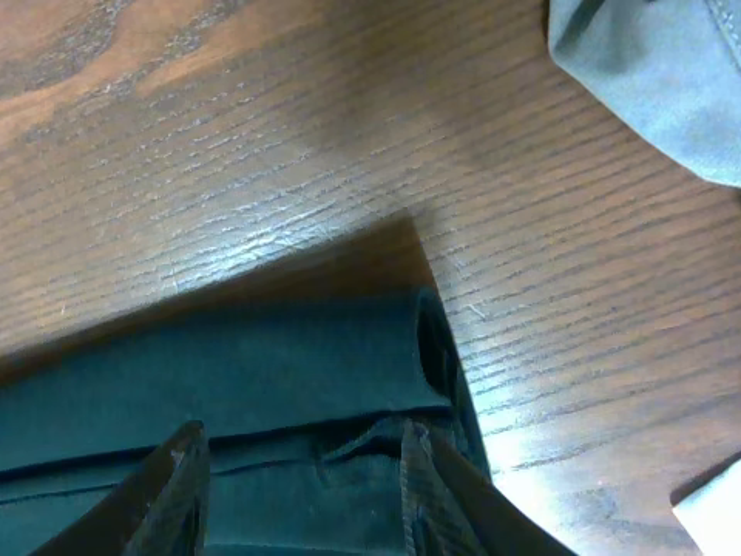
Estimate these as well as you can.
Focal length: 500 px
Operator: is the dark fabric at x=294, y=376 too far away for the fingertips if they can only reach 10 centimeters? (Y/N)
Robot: N
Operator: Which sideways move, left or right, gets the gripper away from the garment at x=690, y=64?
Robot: left
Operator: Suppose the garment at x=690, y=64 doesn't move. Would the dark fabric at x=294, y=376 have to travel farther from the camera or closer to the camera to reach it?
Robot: closer
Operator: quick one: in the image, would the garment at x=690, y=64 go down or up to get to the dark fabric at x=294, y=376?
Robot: down
